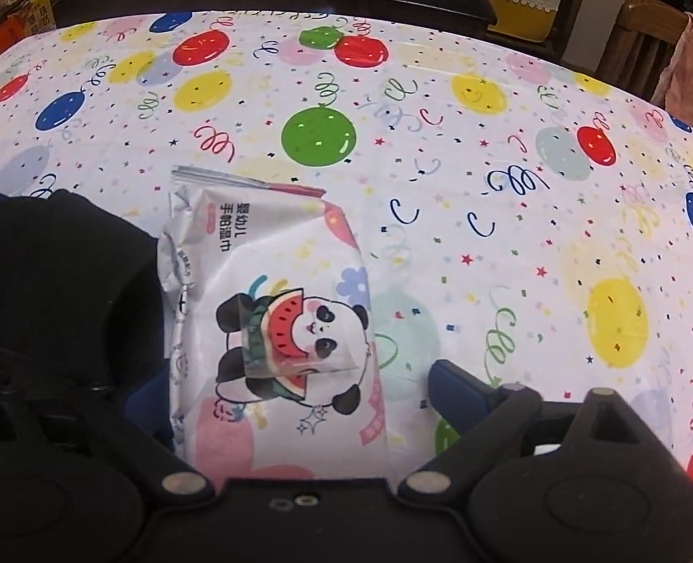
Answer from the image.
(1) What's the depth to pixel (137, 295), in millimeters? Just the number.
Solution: 138
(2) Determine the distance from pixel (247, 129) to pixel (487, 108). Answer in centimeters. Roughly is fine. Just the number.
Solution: 16
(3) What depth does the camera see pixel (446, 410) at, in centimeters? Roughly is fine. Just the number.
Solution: 13
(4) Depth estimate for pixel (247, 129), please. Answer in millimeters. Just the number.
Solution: 233
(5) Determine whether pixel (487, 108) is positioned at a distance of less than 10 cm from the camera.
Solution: No.
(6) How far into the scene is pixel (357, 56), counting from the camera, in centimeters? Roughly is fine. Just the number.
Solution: 28
